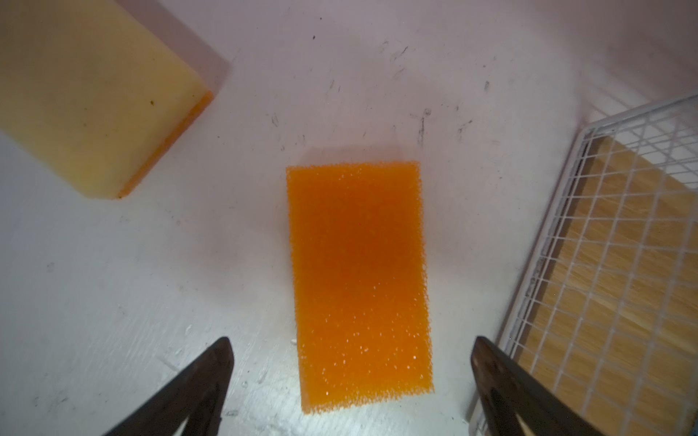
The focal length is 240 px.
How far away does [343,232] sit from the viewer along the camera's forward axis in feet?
0.407

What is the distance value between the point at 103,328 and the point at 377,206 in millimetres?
151

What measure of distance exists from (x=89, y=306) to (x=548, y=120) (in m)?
0.283

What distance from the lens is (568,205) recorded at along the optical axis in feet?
0.495

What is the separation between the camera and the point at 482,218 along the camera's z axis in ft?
0.502

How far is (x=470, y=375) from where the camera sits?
5.98 inches

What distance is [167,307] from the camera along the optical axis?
0.128 meters

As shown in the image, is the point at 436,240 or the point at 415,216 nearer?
the point at 415,216

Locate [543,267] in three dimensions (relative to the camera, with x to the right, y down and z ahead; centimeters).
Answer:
(11.9, 3.1, 15.2)

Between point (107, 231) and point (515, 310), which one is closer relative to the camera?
point (107, 231)

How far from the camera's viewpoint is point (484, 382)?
8.7 centimetres

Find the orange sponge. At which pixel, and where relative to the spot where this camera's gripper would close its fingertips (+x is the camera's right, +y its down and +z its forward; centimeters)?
[358, 278], offset (0.5, -2.0, 3.2)

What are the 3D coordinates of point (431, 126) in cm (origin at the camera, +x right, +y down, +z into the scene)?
(4.9, -5.0, 15.0)

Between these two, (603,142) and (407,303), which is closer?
(407,303)

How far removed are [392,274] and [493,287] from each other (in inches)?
2.92

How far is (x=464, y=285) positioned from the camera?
15.1cm

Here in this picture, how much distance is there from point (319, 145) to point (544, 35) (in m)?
0.165

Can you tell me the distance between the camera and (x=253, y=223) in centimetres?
13.5
